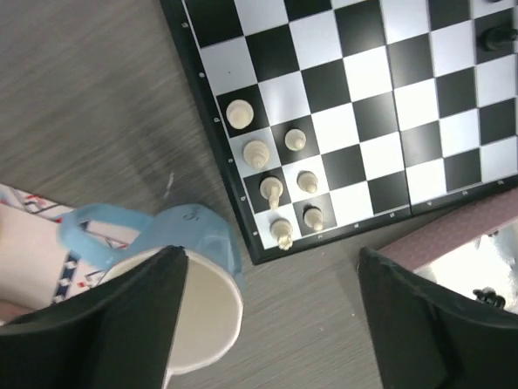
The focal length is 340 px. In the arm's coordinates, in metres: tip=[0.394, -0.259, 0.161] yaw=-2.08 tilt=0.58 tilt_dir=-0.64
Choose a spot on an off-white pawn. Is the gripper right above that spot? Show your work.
Off-white pawn: pixel (256, 152)
Spot straight below the gripper: (259, 187)
Gap right in the picture: about -0.001 m
Gap up in the picture: about 0.027 m
Picture right, in the arm's axes = (cos(yaw), sin(yaw)) = (cos(-2.08), sin(-2.08)) = (-0.487, -0.873)
Picture up, in the arm's axes = (-sin(yaw), cos(yaw)) = (0.873, -0.487)
Move = gap right * picture right + gap up * picture up = -0.001 * (-0.487, -0.873) + 0.027 * (0.873, -0.487) = (0.024, -0.012) m
Target = tip + move = (0.394, -0.259) + (0.024, -0.012) = (0.418, -0.271) m
Distance to move = sqrt(0.024^2 + (-0.012)^2) = 0.027 m
Lined up (within 0.02 m)? 0.027 >= 0.02, so no
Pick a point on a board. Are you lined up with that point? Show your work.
Board: pixel (421, 121)
Spot straight below the gripper: (259, 187)
Gap right in the picture: about 0.126 m
Gap up in the picture: about 0.050 m
Picture right, in the arm's axes = (cos(yaw), sin(yaw)) = (cos(-2.08), sin(-2.08)) = (-0.487, -0.873)
Picture up, in the arm's axes = (-sin(yaw), cos(yaw)) = (0.873, -0.487)
Move = gap right * picture right + gap up * picture up = 0.126 * (-0.487, -0.873) + 0.050 * (0.873, -0.487) = (-0.018, -0.134) m
Target = tip + move = (0.394, -0.259) + (-0.018, -0.134) = (0.376, -0.393) m
Distance to move = sqrt((-0.018)^2 + (-0.134)^2) = 0.135 m
Lined up (within 0.02 m)? 0.135 >= 0.02, so no
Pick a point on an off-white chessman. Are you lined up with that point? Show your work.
Off-white chessman: pixel (282, 228)
Spot straight below the gripper: (259, 187)
Gap right in the picture: about 0.018 m
Gap up in the picture: about -0.035 m
Picture right, in the arm's axes = (cos(yaw), sin(yaw)) = (cos(-2.08), sin(-2.08)) = (-0.487, -0.873)
Picture up, in the arm's axes = (-sin(yaw), cos(yaw)) = (0.873, -0.487)
Move = gap right * picture right + gap up * picture up = 0.018 * (-0.487, -0.873) + (-0.035) * (0.873, -0.487) = (-0.039, 0.001) m
Target = tip + move = (0.394, -0.259) + (-0.039, 0.001) = (0.355, -0.258) m
Distance to move = sqrt((-0.039)^2 + 0.001^2) = 0.039 m
Lined up (within 0.02 m)? 0.039 >= 0.02, so no
